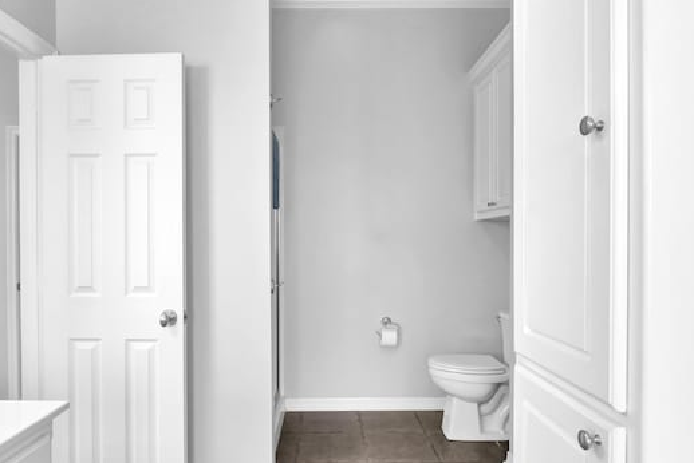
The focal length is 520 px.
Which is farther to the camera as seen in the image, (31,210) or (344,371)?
(344,371)

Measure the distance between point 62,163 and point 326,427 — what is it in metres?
2.19

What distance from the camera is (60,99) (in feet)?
7.08

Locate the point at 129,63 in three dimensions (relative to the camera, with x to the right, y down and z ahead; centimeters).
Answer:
(-89, -69, 215)

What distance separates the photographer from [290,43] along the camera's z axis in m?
3.68

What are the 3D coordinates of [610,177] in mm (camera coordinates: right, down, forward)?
(392, -80, 792)

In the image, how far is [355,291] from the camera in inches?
145

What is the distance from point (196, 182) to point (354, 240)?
158 centimetres

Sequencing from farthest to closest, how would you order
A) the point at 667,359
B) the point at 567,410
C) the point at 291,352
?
the point at 291,352 > the point at 567,410 > the point at 667,359

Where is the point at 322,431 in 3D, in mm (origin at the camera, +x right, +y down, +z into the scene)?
(-156, 1259, 3246)

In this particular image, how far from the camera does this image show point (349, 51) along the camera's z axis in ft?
12.1

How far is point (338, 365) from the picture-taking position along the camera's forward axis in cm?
365

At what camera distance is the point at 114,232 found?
2.16m

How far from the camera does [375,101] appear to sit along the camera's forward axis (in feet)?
12.1

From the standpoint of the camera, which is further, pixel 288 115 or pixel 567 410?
pixel 288 115

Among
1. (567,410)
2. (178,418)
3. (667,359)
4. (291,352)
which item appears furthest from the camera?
(291,352)

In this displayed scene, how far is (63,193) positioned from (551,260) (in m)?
1.96

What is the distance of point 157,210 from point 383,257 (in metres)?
1.87

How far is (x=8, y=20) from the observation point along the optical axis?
199 centimetres

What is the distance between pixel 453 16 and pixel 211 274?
256 centimetres

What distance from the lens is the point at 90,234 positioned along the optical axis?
2.17 m

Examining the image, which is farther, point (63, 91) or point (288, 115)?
point (288, 115)

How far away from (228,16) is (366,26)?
161 cm
